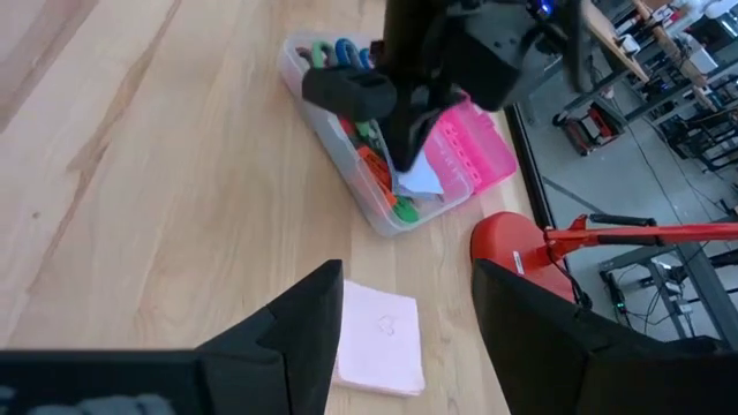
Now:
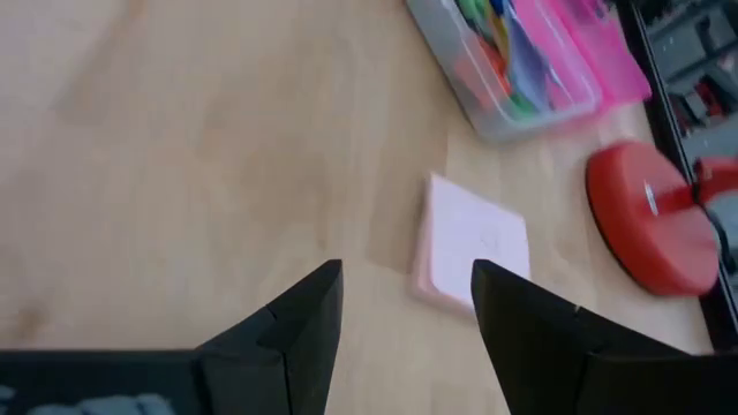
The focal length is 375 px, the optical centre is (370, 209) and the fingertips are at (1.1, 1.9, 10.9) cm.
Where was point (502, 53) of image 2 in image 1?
[388, 170]
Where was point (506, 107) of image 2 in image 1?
[394, 215]
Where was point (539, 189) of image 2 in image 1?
[430, 267]
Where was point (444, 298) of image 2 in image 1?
[350, 384]
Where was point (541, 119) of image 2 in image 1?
[423, 219]
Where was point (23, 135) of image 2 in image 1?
out of view
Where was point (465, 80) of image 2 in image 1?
[360, 190]
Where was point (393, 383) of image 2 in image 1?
out of view
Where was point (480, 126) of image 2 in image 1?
[375, 225]
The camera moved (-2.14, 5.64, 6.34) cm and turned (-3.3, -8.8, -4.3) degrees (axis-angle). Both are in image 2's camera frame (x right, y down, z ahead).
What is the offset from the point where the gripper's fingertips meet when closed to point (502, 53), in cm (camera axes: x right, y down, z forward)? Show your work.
In image 1: (388, 170)
Lens distortion: small
Corrected for the turn = (388, 170) rotated by (3.3, 8.8, 4.3) degrees = (451, 151)
Shift in y = 151 - 53 = 98 px
Pixels from centre = 151 - 209 = -58 px
Depth = (focal length · move down - pixels from centre · move ahead) / shift = (375 · 5.64 - (-58) · 6.34) / 98 = (2115 - (-367.72)) / 98 = 2482.72 / 98 = 25.3 cm
Right of the camera = (x - centre x) · depth / focal length = (502 - 370) · 25.3 / 375 = 8.9 cm
Down from the camera = (y - centre y) · depth / focal length = (53 - 209) · 25.3 / 375 = -10.5 cm
Offset = (right, down, depth) - fingertips = (8.9, -10.5, 25.3) - (1.1, 1.9, 10.9) = (7.8, -12.4, 14.4) cm
Between the fingers? no
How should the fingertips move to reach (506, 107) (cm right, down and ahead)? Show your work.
In image 1: (394, 215)
Lens distortion: small
Corrected for the turn = (394, 215) rotated by (3.3, 8.8, 4.3) degrees = (453, 197)
Shift in y = 197 - 107 = 90 px
Pixels from centre = 197 - 209 = -12 px
Depth = (focal length · move down - pixels from centre · move ahead) / shift = (375 · 5.64 - (-12) · 6.34) / 90 = (2115 - (-76.08)) / 90 = 2191.08 / 90 = 24.3 cm
Right of the camera = (x - centre x) · depth / focal length = (506 - 370) · 24.3 / 375 = 8.8 cm
Down from the camera = (y - centre y) · depth / focal length = (107 - 209) · 24.3 / 375 = -6.6 cm
Offset = (right, down, depth) - fingertips = (8.8, -6.6, 24.3) - (1.1, 1.9, 10.9) = (7.7, -8.5, 13.4) cm
Between the fingers? no
